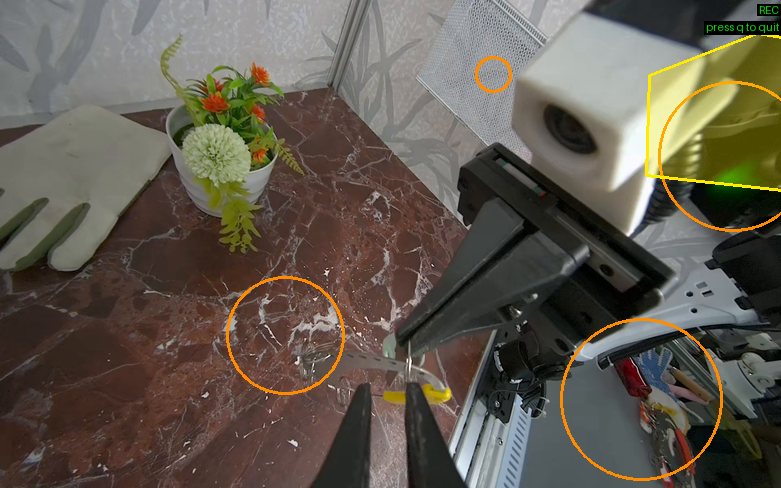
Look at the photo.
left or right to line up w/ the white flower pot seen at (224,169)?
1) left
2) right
1
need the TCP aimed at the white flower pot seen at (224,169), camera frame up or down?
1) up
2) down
1
